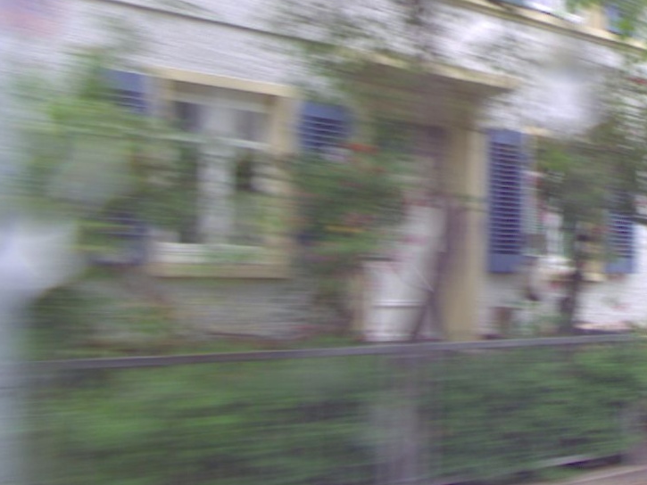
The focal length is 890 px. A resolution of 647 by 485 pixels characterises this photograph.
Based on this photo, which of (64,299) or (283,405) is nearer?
(283,405)

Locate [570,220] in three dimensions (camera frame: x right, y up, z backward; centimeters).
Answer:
(265, 24, -925)

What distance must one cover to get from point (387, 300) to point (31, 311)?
3.74 metres

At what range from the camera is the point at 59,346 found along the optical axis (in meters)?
7.32

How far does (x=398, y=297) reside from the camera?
385 inches

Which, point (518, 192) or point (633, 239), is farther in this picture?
point (633, 239)

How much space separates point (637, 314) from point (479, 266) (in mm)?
2593

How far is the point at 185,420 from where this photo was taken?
14.8 ft

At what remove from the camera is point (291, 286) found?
27.4 ft

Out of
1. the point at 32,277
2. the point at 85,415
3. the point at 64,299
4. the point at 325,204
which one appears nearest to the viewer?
the point at 85,415

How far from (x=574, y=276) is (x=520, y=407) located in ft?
14.3

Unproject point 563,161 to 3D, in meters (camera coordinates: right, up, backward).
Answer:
(2.24, 0.74, -8.08)

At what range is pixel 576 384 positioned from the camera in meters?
5.52

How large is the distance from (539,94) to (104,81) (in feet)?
11.8

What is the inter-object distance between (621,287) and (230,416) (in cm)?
782

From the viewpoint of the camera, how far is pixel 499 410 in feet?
17.3

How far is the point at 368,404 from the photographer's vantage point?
15.7 ft

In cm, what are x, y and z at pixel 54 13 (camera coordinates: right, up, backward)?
(-101, 86, -385)

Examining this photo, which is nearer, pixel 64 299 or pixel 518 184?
pixel 64 299

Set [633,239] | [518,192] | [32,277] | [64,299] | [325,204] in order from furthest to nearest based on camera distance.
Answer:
[633,239] → [518,192] → [325,204] → [64,299] → [32,277]

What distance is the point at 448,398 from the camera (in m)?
5.06

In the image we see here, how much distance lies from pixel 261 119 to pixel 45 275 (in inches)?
96.9

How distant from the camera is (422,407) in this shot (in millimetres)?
5085
